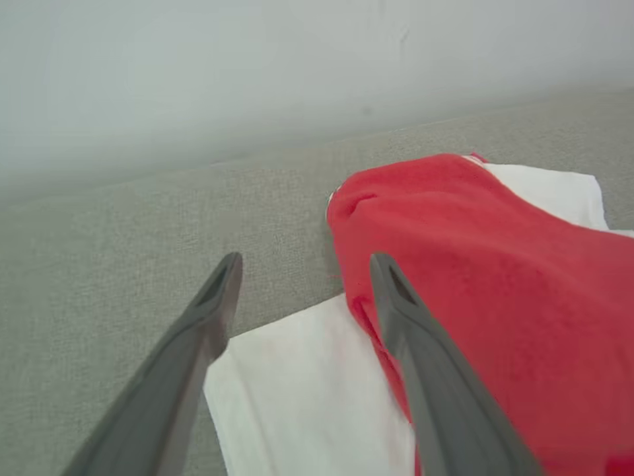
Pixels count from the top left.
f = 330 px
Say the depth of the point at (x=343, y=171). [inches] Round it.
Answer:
10 inches
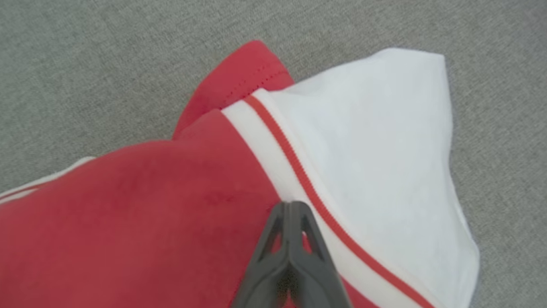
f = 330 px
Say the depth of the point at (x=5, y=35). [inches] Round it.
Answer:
6 inches
